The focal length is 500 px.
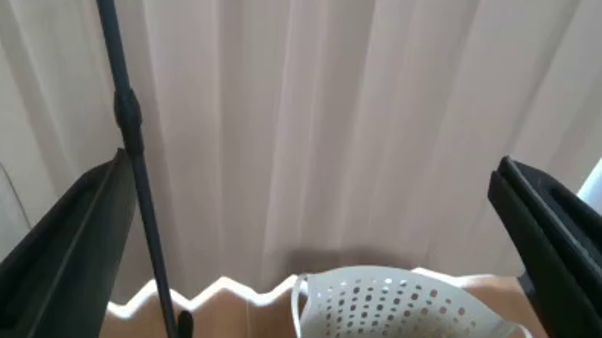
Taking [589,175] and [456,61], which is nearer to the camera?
[456,61]

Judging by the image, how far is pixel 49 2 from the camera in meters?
0.785

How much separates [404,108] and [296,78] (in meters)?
0.241

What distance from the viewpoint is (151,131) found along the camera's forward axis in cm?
96.2

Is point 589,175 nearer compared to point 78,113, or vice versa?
point 78,113

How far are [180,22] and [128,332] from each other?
0.852 metres

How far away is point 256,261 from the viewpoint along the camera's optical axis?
1.299 m

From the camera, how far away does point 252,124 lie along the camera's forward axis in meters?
1.019

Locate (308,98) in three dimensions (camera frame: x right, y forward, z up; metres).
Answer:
(0.013, 0.988, 0.139)

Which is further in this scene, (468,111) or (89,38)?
(468,111)

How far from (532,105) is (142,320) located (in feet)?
3.588

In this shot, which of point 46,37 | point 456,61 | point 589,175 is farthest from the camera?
point 589,175

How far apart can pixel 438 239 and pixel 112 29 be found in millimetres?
1061

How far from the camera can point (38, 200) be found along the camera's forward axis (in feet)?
3.528

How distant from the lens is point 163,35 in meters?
0.827

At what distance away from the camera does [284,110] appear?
3.211 ft

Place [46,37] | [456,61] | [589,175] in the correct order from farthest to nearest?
[589,175] > [456,61] > [46,37]

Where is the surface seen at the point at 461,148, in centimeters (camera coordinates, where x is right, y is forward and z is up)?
(35.7, 113.2, 4.5)

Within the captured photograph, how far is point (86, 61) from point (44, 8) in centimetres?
12.0

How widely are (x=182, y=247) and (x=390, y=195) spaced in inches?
20.52

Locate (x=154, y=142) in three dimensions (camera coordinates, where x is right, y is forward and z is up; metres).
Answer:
(-0.292, 0.977, 0.053)

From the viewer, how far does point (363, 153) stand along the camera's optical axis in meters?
1.082

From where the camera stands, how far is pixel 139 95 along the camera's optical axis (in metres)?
0.917
